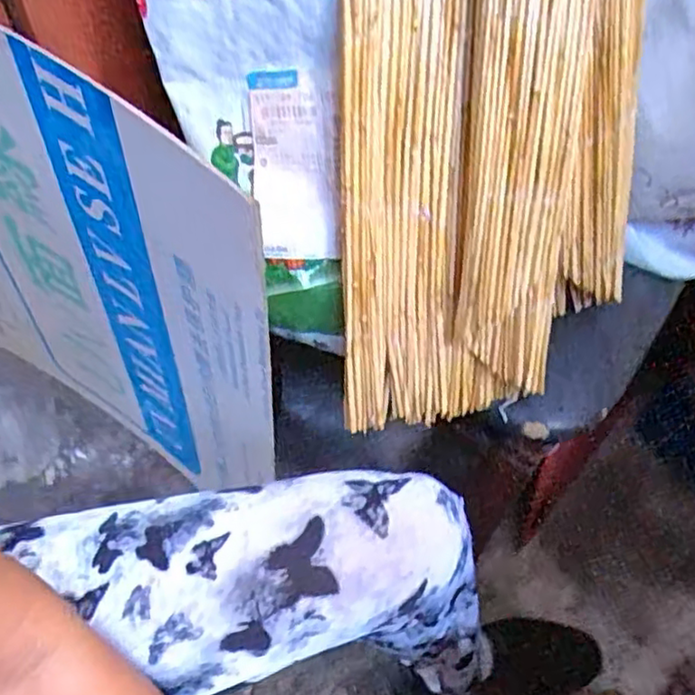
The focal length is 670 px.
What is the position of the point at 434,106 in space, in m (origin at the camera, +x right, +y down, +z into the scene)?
(0.060, -0.163, 0.474)

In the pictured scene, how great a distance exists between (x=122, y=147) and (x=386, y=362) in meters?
0.254

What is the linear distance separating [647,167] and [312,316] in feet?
0.985

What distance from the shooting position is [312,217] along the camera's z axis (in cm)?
50.4

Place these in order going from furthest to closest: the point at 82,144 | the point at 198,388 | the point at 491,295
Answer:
the point at 198,388
the point at 82,144
the point at 491,295

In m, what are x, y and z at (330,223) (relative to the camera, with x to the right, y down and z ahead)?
(-0.012, -0.088, 0.495)

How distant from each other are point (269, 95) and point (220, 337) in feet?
0.656

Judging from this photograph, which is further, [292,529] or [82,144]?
[82,144]

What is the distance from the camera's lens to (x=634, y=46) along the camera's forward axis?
0.499m

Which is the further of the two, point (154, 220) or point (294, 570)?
point (154, 220)

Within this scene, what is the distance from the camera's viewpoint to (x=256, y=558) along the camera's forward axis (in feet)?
1.303

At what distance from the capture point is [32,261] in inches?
30.46

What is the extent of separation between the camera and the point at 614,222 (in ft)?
1.761

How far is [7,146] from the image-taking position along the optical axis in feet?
2.076

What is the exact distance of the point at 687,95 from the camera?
20.55 inches

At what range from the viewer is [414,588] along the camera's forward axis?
403 millimetres

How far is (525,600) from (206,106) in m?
0.676

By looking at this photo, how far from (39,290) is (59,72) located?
0.380 metres

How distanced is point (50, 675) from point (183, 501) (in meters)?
0.130

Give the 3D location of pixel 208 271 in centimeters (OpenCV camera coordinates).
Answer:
(-10.8, -5.7, 53.0)

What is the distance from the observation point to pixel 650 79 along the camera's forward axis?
21.18 inches

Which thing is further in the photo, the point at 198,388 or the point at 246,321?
the point at 198,388

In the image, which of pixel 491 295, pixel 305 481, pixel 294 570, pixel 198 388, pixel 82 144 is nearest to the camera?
pixel 294 570
